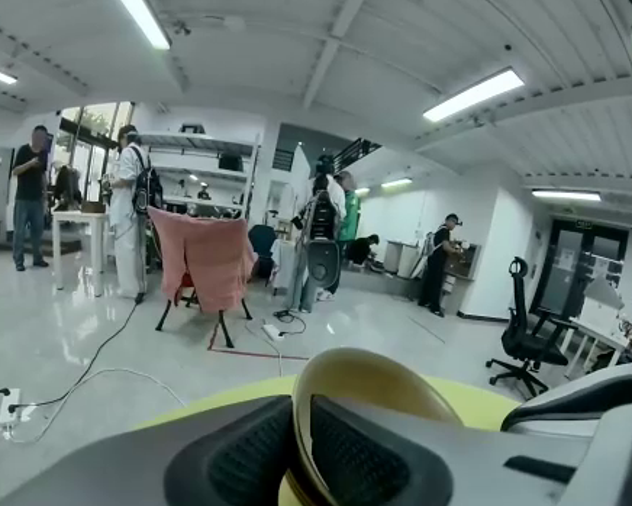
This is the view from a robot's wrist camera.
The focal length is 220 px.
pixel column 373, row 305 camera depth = 316 cm
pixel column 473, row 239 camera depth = 358 cm
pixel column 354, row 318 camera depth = 247 cm
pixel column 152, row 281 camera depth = 225 cm
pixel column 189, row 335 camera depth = 140 cm
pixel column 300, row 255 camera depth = 219 cm
